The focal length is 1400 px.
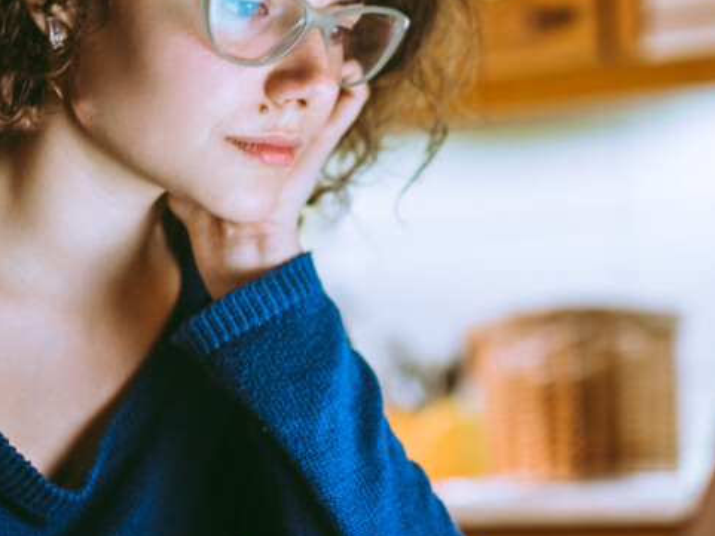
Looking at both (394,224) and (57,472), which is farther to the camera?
(394,224)

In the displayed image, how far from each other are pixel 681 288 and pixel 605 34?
50 centimetres

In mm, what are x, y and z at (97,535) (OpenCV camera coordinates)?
(-173, 180, 960)

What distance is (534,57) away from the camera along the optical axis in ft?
7.98

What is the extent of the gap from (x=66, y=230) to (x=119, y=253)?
5 centimetres

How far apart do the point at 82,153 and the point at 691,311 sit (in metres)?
1.73

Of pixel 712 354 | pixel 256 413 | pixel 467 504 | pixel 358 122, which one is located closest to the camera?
pixel 256 413

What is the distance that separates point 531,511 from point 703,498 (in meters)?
1.61

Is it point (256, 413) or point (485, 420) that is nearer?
point (256, 413)

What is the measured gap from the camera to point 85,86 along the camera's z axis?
0.98 meters

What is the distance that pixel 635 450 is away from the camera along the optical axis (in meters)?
2.32

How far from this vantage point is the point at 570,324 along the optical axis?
2270 millimetres

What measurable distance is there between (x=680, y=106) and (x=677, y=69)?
0.85ft

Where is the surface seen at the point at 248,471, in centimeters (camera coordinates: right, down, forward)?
(-8, 15, 104)

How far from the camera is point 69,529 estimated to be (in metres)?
0.95

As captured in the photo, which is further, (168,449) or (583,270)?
(583,270)

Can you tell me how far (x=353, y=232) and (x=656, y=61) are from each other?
0.81 metres

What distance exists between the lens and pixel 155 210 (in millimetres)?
1054

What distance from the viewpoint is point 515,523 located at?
205 centimetres

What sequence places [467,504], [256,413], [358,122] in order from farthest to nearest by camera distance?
[467,504] → [358,122] → [256,413]

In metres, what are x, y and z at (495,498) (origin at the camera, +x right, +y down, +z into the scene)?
(0.21, 0.35, 2.12)

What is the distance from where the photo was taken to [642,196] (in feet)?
8.49

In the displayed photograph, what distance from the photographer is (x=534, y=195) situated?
2699 mm
